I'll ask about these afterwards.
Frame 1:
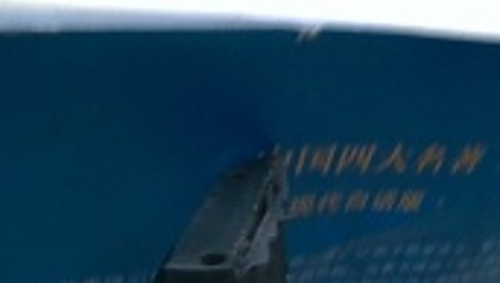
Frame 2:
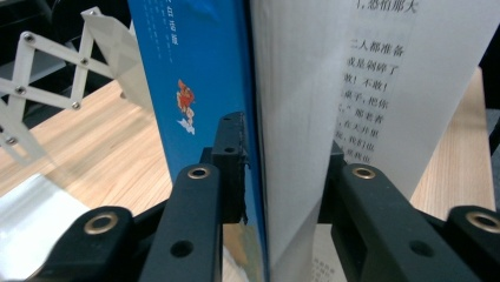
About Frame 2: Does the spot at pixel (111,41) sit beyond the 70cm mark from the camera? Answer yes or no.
No
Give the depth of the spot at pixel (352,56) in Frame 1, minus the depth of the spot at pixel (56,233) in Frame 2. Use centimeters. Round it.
-15
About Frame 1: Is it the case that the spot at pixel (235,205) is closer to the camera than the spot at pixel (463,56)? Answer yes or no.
Yes
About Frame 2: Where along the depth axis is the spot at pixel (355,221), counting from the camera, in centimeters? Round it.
6
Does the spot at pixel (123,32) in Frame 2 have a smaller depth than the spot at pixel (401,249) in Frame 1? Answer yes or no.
No
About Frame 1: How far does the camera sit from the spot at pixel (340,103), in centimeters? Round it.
11
